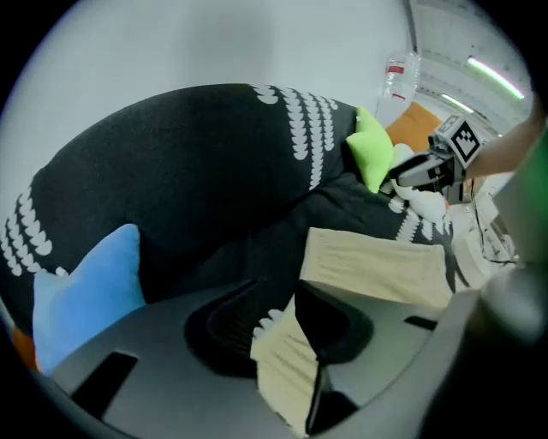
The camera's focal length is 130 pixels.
Please determine how far apart the spot at pixel column 286, row 113 and the spot at pixel column 337, row 113 are. [centimeters] Format: JSON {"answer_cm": 23.6}
Compare the depth of the spot at pixel column 286, row 113 and the spot at pixel column 378, row 223; which is closer to the camera? Format: JSON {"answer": "spot at pixel column 286, row 113"}
Estimate how far from the lens the spot at pixel column 337, row 113 is. [centimeters] Format: JSON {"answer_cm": 32.3}
which of the spot at pixel column 299, row 267 and the spot at pixel column 311, row 225 does the camera see from farther away
Format: JSON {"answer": "spot at pixel column 311, row 225"}
I need to know which is nearer the camera, the spot at pixel column 273, row 224 or the spot at pixel column 193, row 125. Format: JSON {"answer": "spot at pixel column 193, row 125"}
